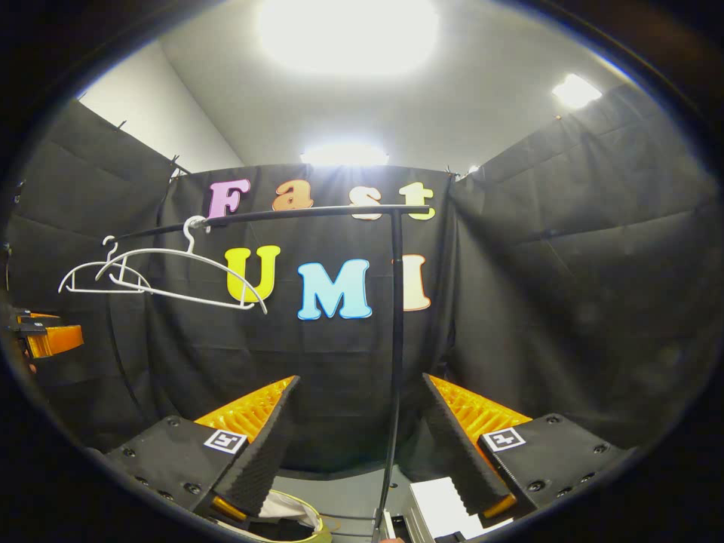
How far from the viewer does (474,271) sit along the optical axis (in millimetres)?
966

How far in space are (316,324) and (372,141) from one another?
2.385 meters

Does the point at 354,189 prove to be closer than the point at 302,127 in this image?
Yes

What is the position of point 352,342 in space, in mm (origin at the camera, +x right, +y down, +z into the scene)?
(-40, 344, 998)

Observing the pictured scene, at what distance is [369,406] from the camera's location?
93.5 centimetres

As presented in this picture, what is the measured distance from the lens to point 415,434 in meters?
0.945

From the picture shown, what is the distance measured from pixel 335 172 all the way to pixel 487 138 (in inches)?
80.11

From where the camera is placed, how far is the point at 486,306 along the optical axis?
0.852m

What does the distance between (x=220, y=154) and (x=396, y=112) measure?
6.495 ft

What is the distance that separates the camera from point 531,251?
0.656 m

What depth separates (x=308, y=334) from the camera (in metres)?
0.988

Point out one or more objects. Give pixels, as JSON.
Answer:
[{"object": "white sheet", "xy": [442, 509]}, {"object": "laundry hamper", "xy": [299, 513]}]

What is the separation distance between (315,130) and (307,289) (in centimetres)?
216.0

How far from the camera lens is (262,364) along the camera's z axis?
0.922 metres

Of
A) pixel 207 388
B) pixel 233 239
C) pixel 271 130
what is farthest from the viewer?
pixel 271 130

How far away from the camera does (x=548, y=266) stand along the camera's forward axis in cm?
58.2

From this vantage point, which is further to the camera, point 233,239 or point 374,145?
point 374,145

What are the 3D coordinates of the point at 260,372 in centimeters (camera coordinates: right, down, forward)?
(-44.7, 50.4, 91.0)
